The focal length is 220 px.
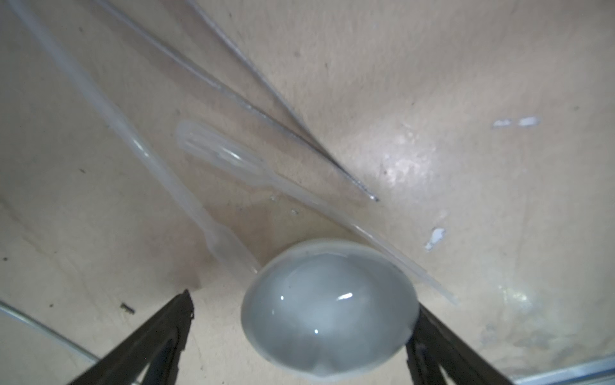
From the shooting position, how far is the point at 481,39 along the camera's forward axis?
0.070 m

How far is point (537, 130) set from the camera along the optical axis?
79mm

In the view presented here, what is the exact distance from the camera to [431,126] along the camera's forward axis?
0.079m

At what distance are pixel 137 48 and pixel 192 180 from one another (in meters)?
0.045

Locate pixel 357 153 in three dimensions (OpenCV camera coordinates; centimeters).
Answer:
(2.4, -1.2, 8.3)

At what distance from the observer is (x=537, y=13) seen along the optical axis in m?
0.068

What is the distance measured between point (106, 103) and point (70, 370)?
0.509 feet

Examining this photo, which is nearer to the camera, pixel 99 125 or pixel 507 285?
pixel 99 125

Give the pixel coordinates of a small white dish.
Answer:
(329, 310)

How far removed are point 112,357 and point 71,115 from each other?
0.080 m

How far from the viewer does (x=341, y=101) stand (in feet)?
0.253

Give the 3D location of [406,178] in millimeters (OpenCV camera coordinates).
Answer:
(45, -3, 86)

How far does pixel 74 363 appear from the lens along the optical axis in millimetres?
126

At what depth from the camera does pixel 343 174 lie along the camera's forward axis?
86 millimetres

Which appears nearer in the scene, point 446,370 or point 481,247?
point 446,370

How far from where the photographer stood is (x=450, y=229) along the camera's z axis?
9.3 cm

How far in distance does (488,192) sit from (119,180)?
15.1 cm
